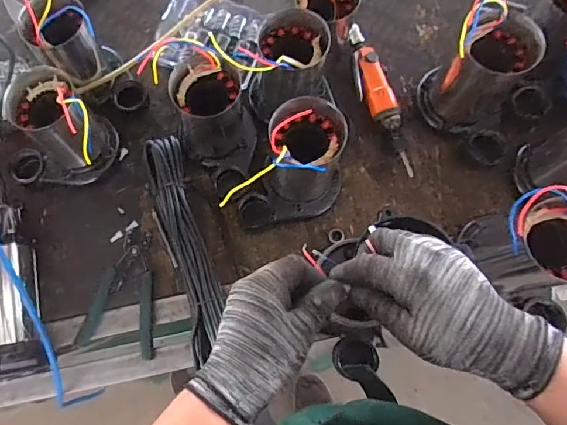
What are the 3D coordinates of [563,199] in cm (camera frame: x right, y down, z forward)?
(29.5, -1.5, 54.4)

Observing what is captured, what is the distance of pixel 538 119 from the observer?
0.760 metres

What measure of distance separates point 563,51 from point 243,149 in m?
0.463

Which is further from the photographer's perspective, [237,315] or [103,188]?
[103,188]

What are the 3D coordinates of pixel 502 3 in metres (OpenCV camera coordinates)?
(0.264, -0.257, 0.603)

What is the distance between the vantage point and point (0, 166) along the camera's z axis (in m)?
0.667

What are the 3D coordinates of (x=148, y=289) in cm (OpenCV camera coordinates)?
(-19.8, 11.1, 65.4)

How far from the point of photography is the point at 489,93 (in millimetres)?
693

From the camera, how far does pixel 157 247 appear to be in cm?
67.9

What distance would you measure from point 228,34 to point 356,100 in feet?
0.785

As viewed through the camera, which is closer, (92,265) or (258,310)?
(258,310)

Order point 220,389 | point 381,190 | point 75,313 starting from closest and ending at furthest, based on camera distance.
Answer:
point 220,389 < point 75,313 < point 381,190

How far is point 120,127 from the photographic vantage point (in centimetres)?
71.5

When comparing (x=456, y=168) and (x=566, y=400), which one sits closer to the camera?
(x=566, y=400)

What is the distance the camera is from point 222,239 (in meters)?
0.696

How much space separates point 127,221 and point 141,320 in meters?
0.149

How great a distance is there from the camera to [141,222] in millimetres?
685

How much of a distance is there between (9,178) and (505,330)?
67.5 cm

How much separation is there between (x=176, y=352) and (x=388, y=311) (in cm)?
36.7

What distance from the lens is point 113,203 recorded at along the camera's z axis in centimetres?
68.5

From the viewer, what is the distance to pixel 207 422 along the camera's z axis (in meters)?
0.357

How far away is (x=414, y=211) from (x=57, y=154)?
1.792 ft

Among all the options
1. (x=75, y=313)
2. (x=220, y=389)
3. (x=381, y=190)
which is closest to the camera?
(x=220, y=389)
